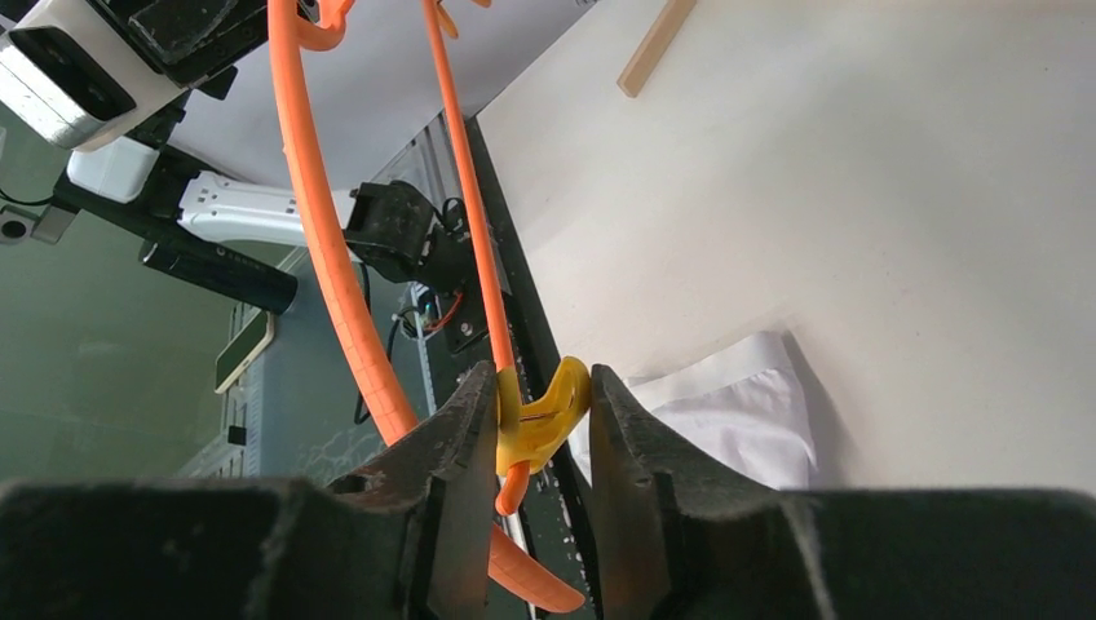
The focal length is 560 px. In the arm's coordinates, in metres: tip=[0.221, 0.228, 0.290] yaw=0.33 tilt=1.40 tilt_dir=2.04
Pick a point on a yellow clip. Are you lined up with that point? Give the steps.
Yellow clip: pixel (538, 423)
Where the gripper would land, going straight down: (828, 492)
Error right in the image ~ 0.003 m
Error up in the image ~ -0.015 m (measured parallel to the ground, though from here the point appears above the landing spot)
Image right, in the arm's axes = (cos(yaw), sin(yaw)) = (cos(0.33), sin(0.33)) = (0.946, 0.324)
Image up, in the arm's axes = (-sin(yaw), cos(yaw)) = (-0.324, 0.946)
Move = error right * image right + error up * image up = 0.003 * (0.946, 0.324) + (-0.015) * (-0.324, 0.946) = (0.008, -0.013) m
Target = tip + move = (0.221, 0.228) + (0.008, -0.013) = (0.229, 0.215) m
Distance to move = sqrt(0.008**2 + (-0.013)**2) = 0.015 m
Lined up (within 0.02 m)? 0.015 < 0.02, so yes
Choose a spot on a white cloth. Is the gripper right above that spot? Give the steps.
White cloth: pixel (728, 401)
Where the gripper would land, going straight down: (828, 492)
Error right in the image ~ -0.042 m
Error up in the image ~ 0.060 m
Image right, in the arm's axes = (cos(yaw), sin(yaw)) = (cos(0.33), sin(0.33)) = (0.946, 0.324)
Image up, in the arm's axes = (-sin(yaw), cos(yaw)) = (-0.324, 0.946)
Move = error right * image right + error up * image up = -0.042 * (0.946, 0.324) + 0.060 * (-0.324, 0.946) = (-0.059, 0.043) m
Target = tip + move = (0.221, 0.228) + (-0.059, 0.043) = (0.162, 0.271) m
Distance to move = sqrt((-0.059)**2 + 0.043**2) = 0.073 m
Lined up (within 0.02 m)? 0.073 >= 0.02, so no
